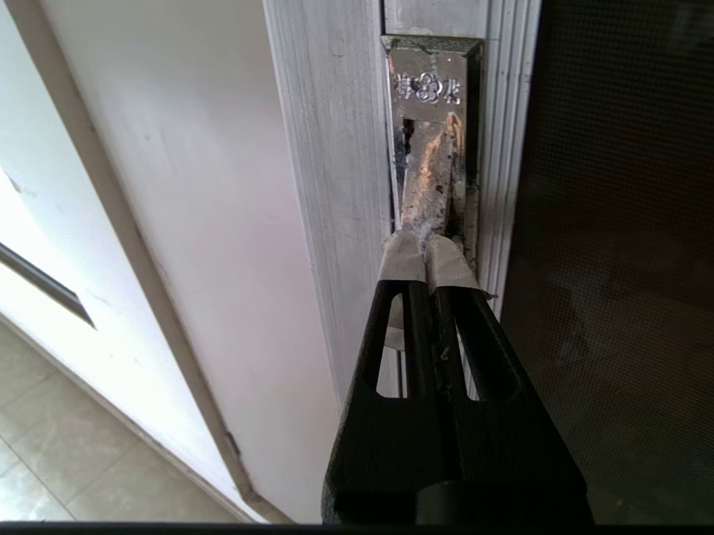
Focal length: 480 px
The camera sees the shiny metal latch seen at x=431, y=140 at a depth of 122 mm.
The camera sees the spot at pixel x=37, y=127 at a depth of 808 mm.
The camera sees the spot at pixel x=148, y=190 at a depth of 764 mm.
